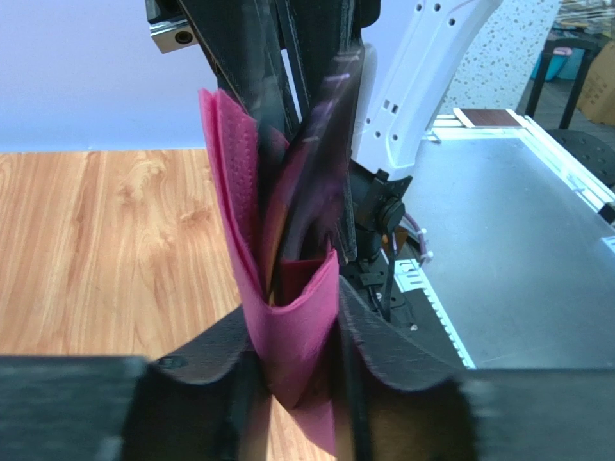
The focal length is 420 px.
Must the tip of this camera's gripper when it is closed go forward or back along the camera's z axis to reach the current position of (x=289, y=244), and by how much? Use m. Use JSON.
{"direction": "back", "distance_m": 0.058}

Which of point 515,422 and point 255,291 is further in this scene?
point 255,291

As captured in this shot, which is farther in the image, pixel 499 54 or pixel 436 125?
pixel 499 54

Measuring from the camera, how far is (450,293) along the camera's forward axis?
1.743 feet

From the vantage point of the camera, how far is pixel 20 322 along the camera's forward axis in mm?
418

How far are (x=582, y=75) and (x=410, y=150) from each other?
1474 millimetres

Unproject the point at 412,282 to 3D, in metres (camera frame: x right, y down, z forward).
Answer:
(0.134, 0.067, 0.533)

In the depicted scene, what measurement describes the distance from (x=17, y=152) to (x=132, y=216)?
0.856ft

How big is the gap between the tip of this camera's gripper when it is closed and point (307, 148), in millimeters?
70

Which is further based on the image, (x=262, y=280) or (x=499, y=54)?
(x=499, y=54)

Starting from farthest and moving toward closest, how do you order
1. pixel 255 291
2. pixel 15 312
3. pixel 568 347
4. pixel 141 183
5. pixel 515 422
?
pixel 141 183, pixel 568 347, pixel 15 312, pixel 255 291, pixel 515 422

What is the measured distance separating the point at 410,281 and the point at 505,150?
43.8cm

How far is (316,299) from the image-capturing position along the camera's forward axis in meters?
0.09

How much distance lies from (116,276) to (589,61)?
1737 mm

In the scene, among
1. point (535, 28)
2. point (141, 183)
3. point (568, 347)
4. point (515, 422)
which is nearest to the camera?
point (515, 422)

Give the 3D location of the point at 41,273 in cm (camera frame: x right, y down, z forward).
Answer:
(-29.9, 4.9, 46.2)

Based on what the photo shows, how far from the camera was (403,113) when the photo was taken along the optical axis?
39.9 cm

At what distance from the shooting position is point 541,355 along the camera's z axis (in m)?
0.48

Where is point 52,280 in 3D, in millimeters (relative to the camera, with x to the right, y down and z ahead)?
(-284, 56, 458)

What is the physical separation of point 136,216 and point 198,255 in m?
0.11

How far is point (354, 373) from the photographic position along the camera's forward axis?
0.256 feet

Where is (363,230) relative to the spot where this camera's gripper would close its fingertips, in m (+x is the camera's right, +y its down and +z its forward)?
(0.067, -0.021, 0.337)

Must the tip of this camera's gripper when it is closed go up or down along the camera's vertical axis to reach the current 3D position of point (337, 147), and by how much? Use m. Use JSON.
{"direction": "up", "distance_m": 0.040}

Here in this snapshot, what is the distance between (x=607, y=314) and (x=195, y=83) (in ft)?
2.17

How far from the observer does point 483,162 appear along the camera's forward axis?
77.0 centimetres

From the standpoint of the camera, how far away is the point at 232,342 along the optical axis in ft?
0.28

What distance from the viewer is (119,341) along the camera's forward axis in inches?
16.61
